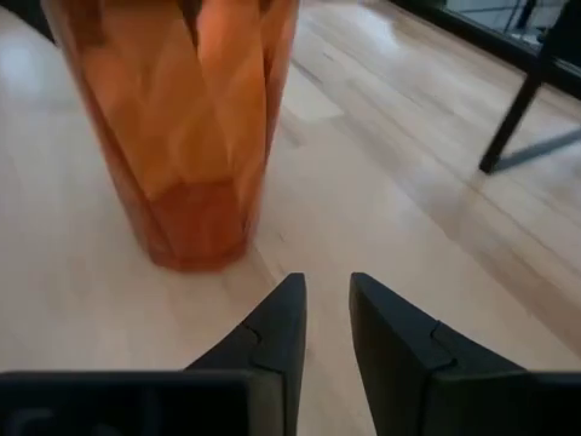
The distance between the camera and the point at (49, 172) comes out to 22.9 centimetres.
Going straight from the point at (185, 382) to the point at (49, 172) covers 23.7 centimetres.
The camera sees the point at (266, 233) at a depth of 21.3 centimetres.
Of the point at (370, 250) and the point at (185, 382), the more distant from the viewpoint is the point at (370, 250).
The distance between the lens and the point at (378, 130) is 30.7 centimetres.
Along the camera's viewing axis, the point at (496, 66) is 43.4 centimetres out.
